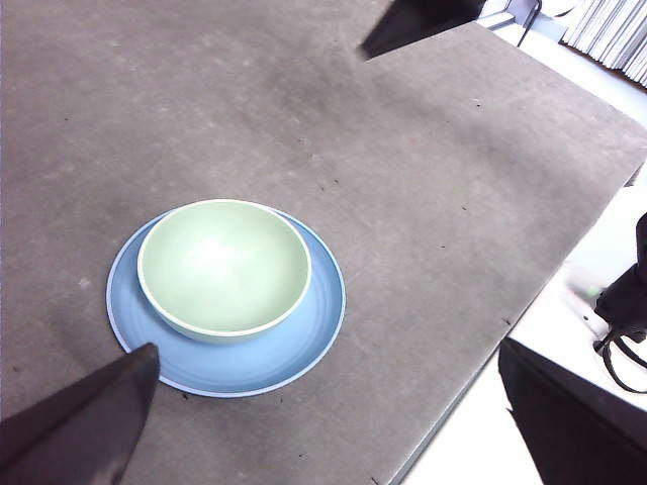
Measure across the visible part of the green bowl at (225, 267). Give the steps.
Actual size ≈ 14.1 cm
Opposite edges: (141, 285), (308, 252)
Size in pixels = √((308 − 141)² + (285 − 252)²) = 170 px
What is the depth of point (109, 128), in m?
0.523
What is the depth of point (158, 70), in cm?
61.5
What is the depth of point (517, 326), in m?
0.479
